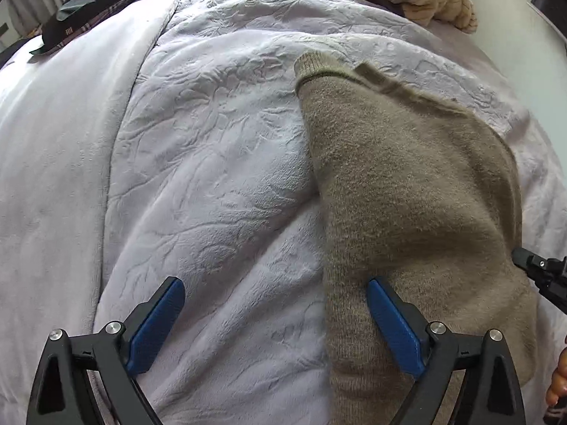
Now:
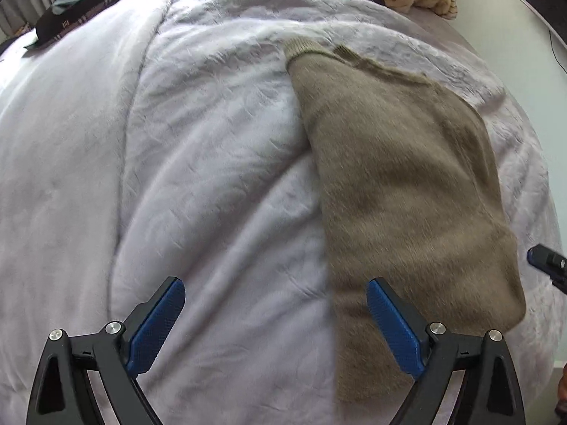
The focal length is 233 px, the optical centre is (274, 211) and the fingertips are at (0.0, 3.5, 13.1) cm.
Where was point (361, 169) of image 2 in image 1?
[376, 220]
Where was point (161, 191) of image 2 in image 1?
[142, 238]
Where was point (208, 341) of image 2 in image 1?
[193, 402]
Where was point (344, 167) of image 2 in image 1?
[357, 216]
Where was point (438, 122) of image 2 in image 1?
[472, 165]
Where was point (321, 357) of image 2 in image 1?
[313, 424]
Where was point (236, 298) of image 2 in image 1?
[224, 365]
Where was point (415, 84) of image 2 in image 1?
[450, 114]
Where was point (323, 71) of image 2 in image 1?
[341, 96]
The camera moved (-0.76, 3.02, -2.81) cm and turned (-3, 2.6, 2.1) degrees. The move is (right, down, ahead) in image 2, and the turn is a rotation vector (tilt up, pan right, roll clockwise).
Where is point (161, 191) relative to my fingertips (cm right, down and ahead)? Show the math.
In image 1: (142, 238)
Lens distortion: too large to triangulate
Depth by eye ≈ 16.2 cm
Right of the camera ≈ -8.6 cm
Down from the camera ≈ -1.6 cm
Offset = (right, down, depth) − fingertips = (-8.6, -1.6, 16.2) − (0.0, 3.5, 13.1) = (-8.6, -5.1, 3.1) cm
Is that point where the fingertips would close? no
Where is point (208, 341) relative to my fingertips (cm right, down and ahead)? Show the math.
In image 1: (193, 402)
Lens distortion: too large to triangulate
Depth by eye ≈ 13.8 cm
Right of the camera ≈ -4.6 cm
Down from the camera ≈ 9.0 cm
Offset = (right, down, depth) − fingertips = (-4.6, 9.0, 13.8) − (0.0, 3.5, 13.1) = (-4.6, 5.5, 0.7) cm
Is that point where the fingertips would close? no
